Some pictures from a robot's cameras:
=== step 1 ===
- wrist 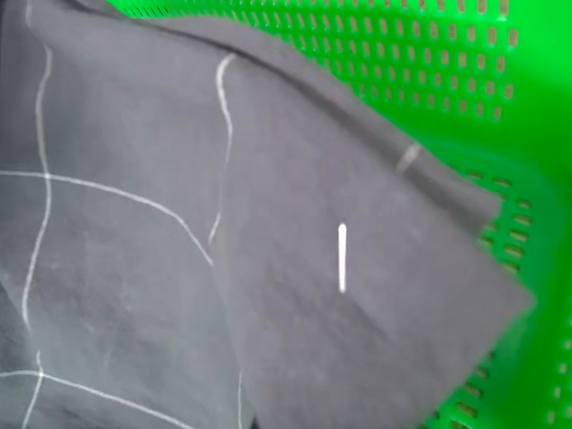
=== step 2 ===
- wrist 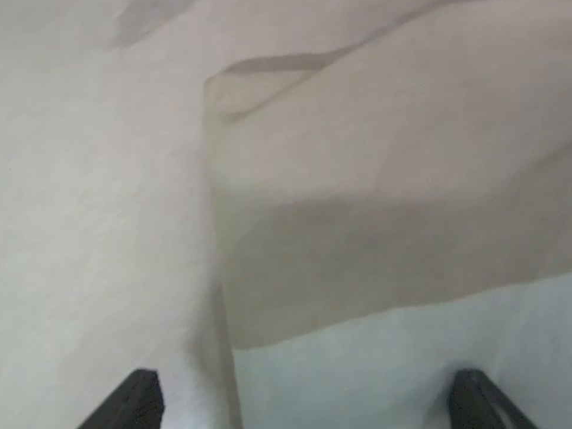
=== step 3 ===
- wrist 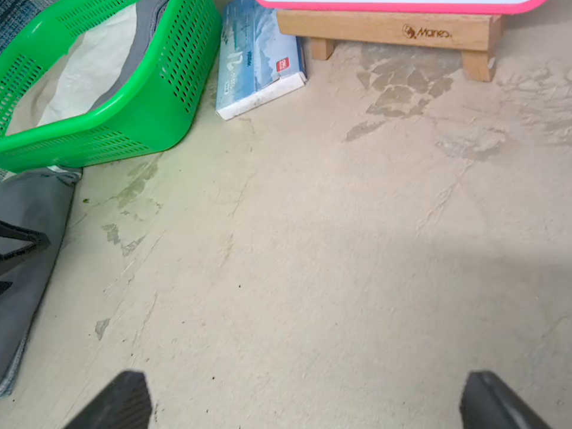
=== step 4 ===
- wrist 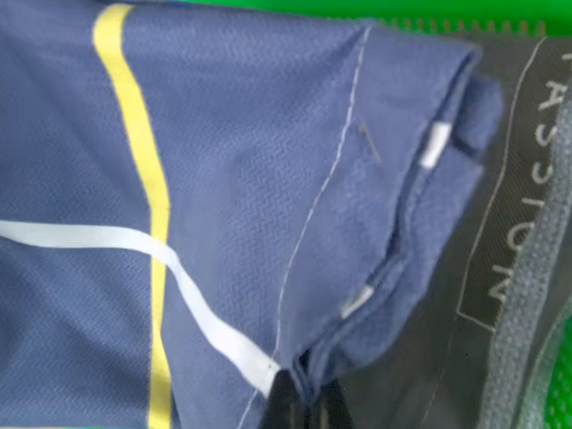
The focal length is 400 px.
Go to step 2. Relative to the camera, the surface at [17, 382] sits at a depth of 5.1 inches.
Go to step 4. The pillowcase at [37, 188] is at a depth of 5.7 inches.
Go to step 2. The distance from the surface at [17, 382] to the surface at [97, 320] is 1.3 inches.
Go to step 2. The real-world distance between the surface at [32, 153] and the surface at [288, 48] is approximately 3.4 inches.
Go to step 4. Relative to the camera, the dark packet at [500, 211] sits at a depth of 5.7 inches.
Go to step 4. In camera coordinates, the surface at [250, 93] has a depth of 4.3 inches.
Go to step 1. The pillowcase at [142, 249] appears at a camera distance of 4.9 inches.
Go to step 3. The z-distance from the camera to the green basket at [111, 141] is 16.4 inches.
